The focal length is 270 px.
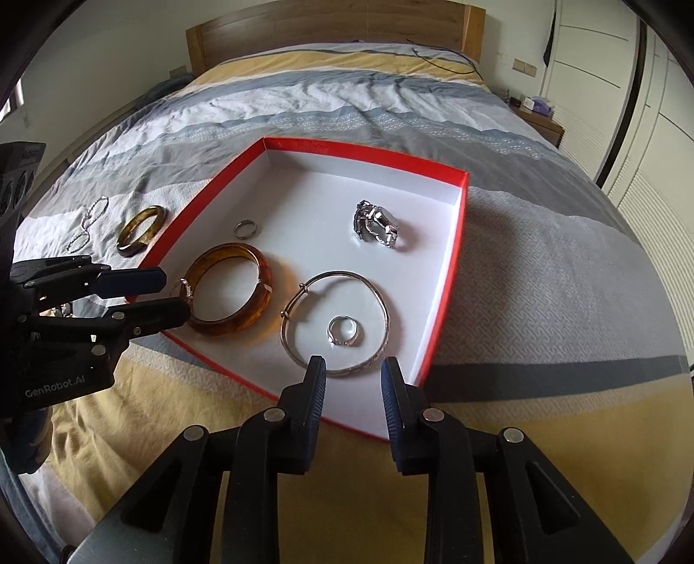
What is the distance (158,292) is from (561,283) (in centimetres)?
32.0

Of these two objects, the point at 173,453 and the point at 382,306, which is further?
the point at 382,306

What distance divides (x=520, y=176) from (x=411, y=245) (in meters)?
0.217

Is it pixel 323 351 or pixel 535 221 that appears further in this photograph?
pixel 535 221

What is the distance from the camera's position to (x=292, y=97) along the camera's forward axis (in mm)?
489

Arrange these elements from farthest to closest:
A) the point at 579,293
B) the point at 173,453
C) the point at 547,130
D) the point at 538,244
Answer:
the point at 547,130, the point at 538,244, the point at 579,293, the point at 173,453

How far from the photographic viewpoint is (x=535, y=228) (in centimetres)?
20.3

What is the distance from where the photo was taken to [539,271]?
17.7 cm

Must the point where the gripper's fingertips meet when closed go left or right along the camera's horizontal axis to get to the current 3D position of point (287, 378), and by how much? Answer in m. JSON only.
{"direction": "left", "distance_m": 0.039}

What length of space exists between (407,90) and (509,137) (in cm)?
36.8

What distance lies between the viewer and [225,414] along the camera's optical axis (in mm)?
132

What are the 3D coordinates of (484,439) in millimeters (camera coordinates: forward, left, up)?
(68, -41, -45)

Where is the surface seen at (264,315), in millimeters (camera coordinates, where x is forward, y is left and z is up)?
(168, 58, -13)

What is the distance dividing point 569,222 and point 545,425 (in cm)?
22.5

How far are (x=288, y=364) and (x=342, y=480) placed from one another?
2.91 inches

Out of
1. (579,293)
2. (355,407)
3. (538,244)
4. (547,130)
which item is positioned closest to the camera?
(355,407)

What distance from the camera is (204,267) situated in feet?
0.611

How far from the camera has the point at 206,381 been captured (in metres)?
0.142

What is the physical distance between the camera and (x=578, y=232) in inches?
8.15

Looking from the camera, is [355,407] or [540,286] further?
[540,286]

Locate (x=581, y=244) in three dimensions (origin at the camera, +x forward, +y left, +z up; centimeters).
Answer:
(19.7, -23.5, 5.3)

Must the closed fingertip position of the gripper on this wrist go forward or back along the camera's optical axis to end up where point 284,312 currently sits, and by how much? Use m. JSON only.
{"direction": "forward", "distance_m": 0.037}

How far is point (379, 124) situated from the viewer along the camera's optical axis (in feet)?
1.116

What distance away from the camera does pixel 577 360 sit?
5.30 inches

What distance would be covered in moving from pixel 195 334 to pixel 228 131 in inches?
15.54

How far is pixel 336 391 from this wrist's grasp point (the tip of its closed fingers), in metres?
0.025

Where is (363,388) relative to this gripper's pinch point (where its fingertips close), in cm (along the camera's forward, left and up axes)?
(1.5, -0.5, -1.6)
